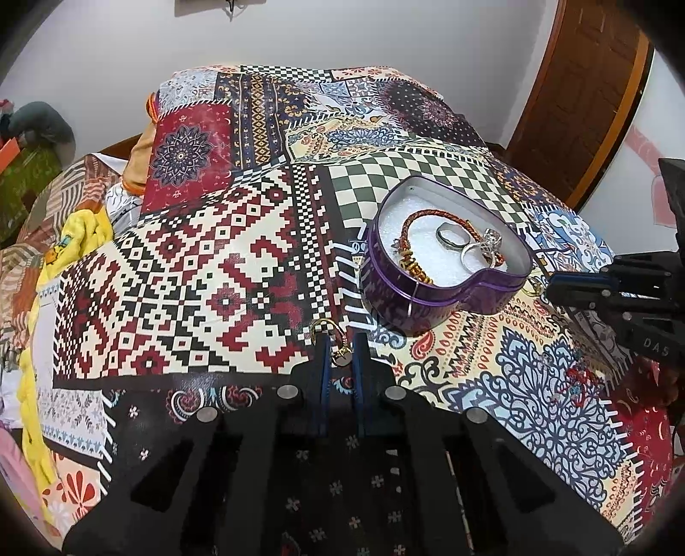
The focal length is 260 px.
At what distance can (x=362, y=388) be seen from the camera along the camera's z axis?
85 mm

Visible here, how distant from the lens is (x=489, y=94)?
4.353 feet

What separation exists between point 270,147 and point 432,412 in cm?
44.1

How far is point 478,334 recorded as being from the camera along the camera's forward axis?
0.13 m

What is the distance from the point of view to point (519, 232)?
0.689 feet

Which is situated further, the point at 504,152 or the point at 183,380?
the point at 504,152

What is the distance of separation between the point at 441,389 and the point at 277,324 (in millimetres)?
90

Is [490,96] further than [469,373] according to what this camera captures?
Yes

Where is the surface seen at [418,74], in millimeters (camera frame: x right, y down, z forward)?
(441, -1177, 1157)

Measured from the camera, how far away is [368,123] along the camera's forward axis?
0.39 m

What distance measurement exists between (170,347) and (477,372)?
0.15 meters

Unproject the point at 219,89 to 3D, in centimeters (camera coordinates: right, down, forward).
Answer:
(-23.5, -35.2, 36.3)

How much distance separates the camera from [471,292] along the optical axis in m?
0.12

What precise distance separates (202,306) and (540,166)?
7.059 ft

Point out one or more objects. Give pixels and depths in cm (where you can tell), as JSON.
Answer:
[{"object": "stone-set silver ring", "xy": [484, 248]}, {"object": "plain band", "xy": [448, 235]}, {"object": "patchwork bedspread", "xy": [206, 265], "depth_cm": 13.9}, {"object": "braided red-and-gold bracelet", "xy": [418, 222]}, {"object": "gold hoop earring", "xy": [326, 327]}]

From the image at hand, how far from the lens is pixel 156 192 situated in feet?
1.07

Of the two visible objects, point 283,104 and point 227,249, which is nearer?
point 227,249

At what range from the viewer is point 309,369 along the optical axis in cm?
9.4
